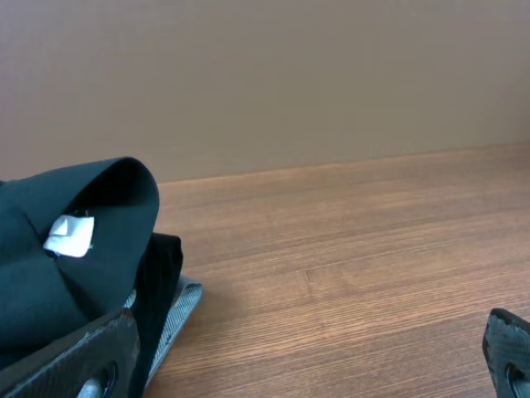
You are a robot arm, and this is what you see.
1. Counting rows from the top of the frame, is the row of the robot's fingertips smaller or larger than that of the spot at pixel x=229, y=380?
The row number is smaller for the robot's fingertips.
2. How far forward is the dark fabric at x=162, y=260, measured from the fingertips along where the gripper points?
0.181 m ahead.
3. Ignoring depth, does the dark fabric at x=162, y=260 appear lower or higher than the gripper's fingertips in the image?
In the image, the dark fabric at x=162, y=260 appears higher than the gripper's fingertips.
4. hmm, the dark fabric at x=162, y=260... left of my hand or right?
From what I can see, left.
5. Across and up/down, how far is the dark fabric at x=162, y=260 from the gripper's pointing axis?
You'd move 0.129 m to the left and 0.108 m down.
